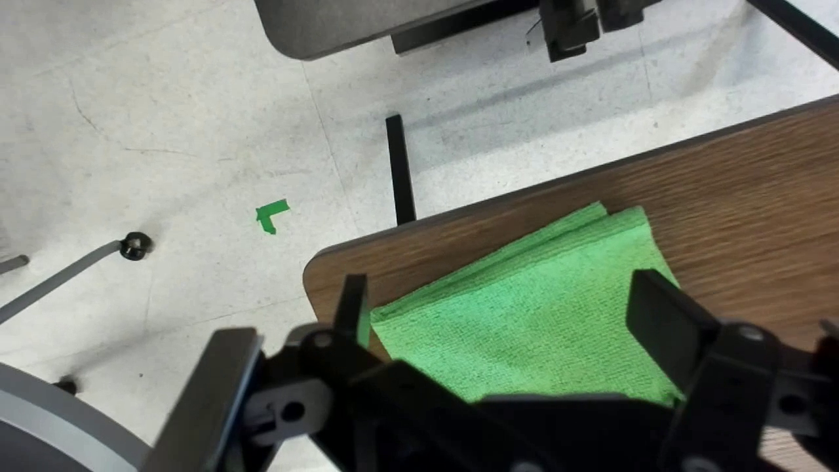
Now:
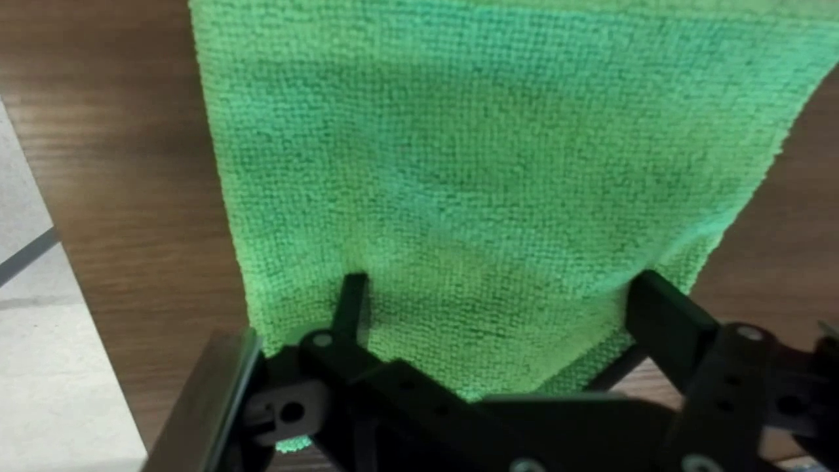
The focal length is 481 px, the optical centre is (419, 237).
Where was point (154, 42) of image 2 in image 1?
hidden
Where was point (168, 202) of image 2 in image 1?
out of view
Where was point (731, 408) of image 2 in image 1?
on the gripper
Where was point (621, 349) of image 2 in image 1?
out of view
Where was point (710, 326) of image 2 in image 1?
on the gripper
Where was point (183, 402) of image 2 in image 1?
on the gripper
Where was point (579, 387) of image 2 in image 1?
out of view
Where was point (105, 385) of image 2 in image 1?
out of view
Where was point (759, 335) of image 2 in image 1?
on the gripper
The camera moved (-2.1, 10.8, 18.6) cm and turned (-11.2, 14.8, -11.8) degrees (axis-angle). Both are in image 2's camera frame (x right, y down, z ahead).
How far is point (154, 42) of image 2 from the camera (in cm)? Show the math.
Match in image 1: hidden, so can't triangulate
Depth ≈ 12.4 cm
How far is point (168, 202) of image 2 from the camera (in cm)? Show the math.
Match in image 1: out of view, so can't triangulate
Depth ≈ 14.4 cm
